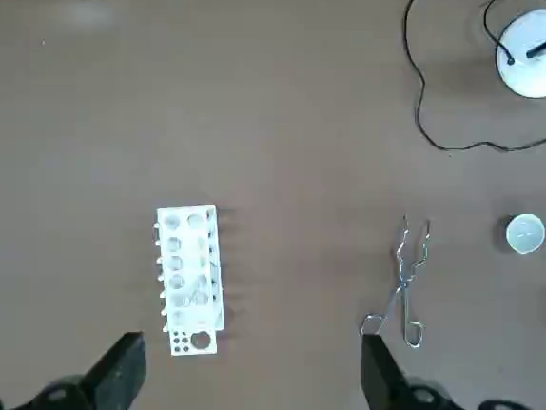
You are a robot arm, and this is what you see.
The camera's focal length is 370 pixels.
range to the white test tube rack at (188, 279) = 54.6 centimetres
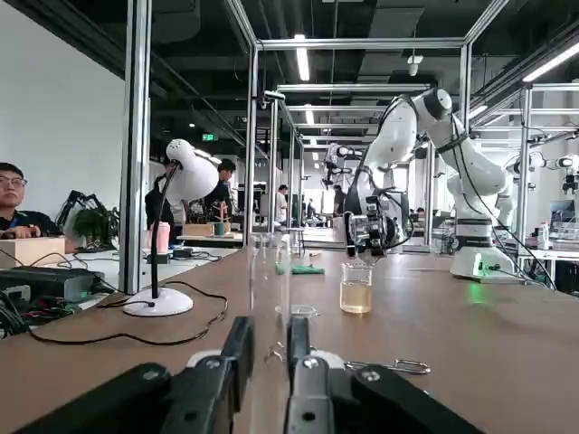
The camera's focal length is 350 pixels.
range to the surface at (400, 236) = 95.8 centimetres
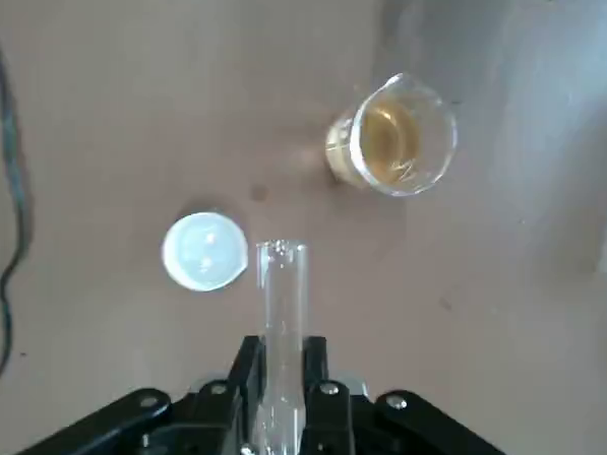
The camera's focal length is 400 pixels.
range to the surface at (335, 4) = 34.4 centimetres
